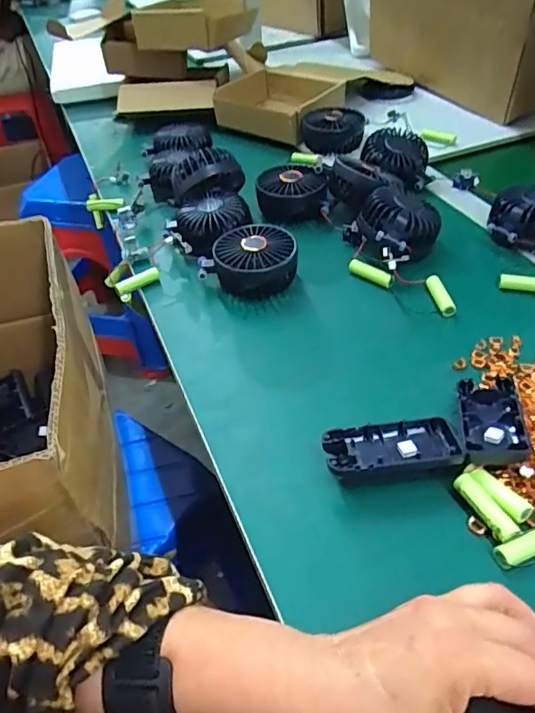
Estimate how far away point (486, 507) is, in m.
0.352
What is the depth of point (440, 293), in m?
0.524
